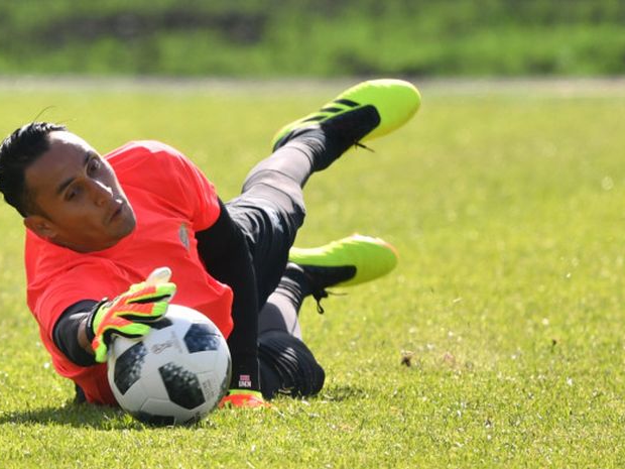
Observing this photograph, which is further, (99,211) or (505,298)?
(505,298)

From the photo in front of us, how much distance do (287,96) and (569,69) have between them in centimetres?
1340

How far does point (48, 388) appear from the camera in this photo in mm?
15333

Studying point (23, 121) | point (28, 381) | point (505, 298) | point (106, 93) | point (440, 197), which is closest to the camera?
point (28, 381)

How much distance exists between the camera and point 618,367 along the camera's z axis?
52.9ft

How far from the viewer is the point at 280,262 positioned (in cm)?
1551

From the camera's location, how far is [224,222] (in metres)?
14.1

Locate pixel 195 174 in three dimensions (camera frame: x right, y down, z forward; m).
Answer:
(-0.66, -0.33, 14.23)

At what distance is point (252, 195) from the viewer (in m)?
15.9

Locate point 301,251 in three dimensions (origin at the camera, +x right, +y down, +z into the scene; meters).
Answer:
(-0.08, 0.12, 18.08)

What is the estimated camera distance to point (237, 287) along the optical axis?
14.1 metres

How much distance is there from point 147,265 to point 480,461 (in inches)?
110

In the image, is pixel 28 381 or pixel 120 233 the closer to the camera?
pixel 120 233

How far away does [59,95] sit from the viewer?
65.7 m

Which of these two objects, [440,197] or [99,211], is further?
[440,197]

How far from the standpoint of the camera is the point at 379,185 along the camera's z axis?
121 ft

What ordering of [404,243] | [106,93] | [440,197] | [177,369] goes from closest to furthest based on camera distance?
[177,369]
[404,243]
[440,197]
[106,93]

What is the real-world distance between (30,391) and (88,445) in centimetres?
368

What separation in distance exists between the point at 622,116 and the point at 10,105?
49.6ft

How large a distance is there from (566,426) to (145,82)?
208 ft

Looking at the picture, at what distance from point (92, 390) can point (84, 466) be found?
2676 mm

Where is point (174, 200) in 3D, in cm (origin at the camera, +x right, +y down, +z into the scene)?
(-75, -19, 1394)

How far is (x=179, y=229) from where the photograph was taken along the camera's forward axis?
13.7 meters
